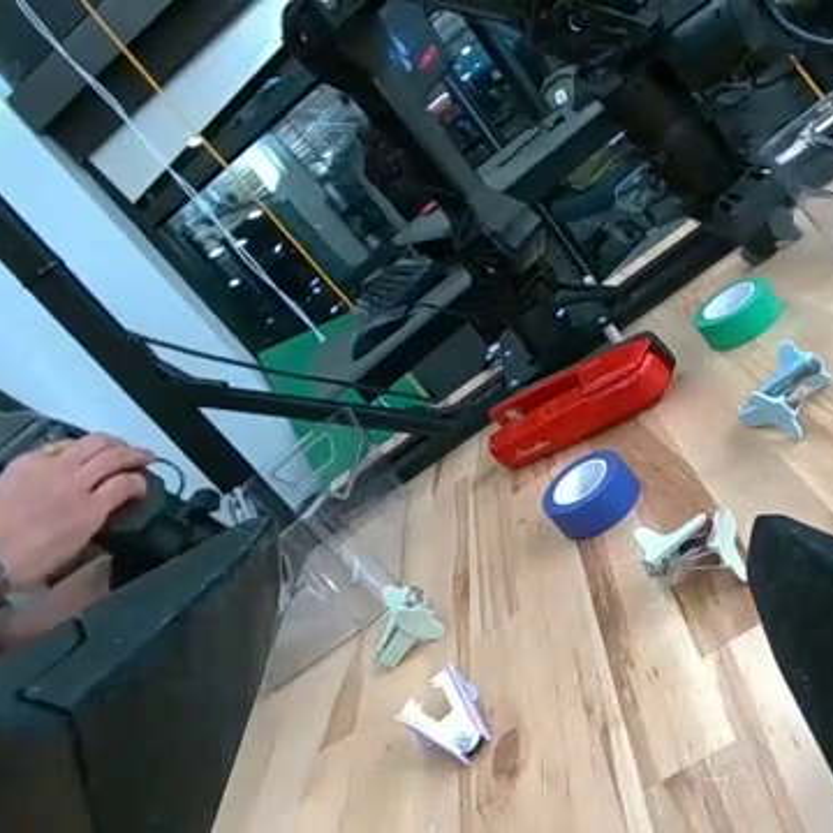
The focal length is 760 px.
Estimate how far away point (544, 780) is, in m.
0.35
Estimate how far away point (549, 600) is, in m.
0.46
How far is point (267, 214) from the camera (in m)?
3.56
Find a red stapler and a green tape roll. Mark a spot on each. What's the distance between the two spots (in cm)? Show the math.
Red stapler: at (609, 385), depth ≈ 58.1 cm
Green tape roll: at (736, 315), depth ≈ 55.1 cm
Gap in the image plane ≈ 10.1 cm
Depth gap = 58.1 − 55.1 = 3.0 cm
Total distance = √(gap in the image plane² + depth gap²) = √(10.1² + 3.0²) = 10.5 cm
